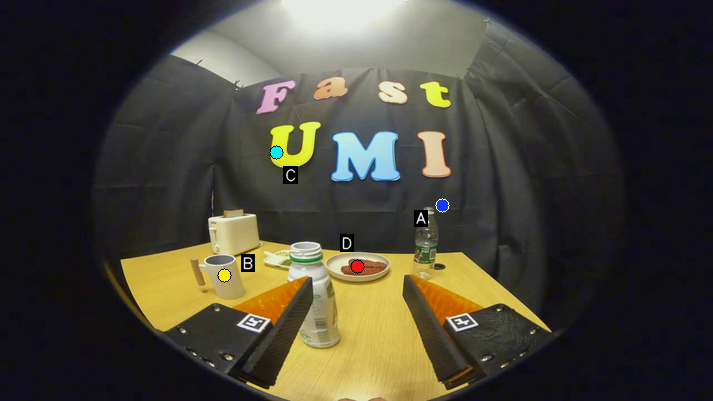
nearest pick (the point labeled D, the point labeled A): The point labeled D
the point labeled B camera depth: 11 inches
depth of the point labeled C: 39 inches
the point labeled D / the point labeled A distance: 23 inches
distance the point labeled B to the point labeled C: 37 inches
